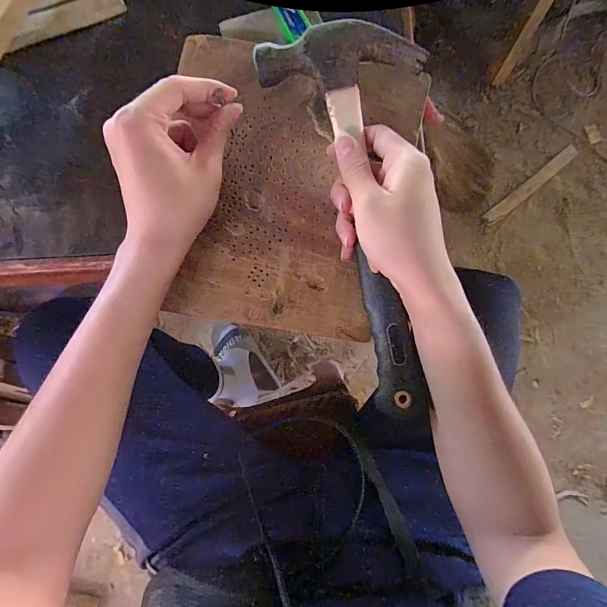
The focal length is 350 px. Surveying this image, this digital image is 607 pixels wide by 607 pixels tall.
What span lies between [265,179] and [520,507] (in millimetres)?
353

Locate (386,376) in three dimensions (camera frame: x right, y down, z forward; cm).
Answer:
(7.4, 6.5, 31.1)

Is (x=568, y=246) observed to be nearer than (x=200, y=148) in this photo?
No

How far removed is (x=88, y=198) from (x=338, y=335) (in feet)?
0.872

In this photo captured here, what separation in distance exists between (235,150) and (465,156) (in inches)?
39.12

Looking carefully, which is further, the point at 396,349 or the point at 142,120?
the point at 396,349

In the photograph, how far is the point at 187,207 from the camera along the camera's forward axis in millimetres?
261

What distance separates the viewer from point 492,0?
893mm

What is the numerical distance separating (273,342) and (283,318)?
0.696m

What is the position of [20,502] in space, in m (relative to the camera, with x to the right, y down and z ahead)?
(-0.199, 0.140, 0.245)

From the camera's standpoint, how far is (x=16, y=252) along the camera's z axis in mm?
320

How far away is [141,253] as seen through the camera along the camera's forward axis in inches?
10.06

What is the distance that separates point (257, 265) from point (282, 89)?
0.538 feet

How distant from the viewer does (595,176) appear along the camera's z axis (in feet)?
3.602

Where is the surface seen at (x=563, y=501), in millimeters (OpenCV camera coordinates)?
(781, 595, 1047)

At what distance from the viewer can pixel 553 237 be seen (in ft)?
3.561

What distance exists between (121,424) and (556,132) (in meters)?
1.397

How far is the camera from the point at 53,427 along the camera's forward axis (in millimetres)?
255

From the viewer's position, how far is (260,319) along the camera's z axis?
309 mm

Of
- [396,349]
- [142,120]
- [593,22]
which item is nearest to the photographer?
[142,120]

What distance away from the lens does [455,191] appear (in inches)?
40.44

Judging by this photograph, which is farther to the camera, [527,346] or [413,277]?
[527,346]

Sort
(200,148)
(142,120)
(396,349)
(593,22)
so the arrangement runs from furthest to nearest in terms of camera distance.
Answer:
(593,22)
(396,349)
(200,148)
(142,120)
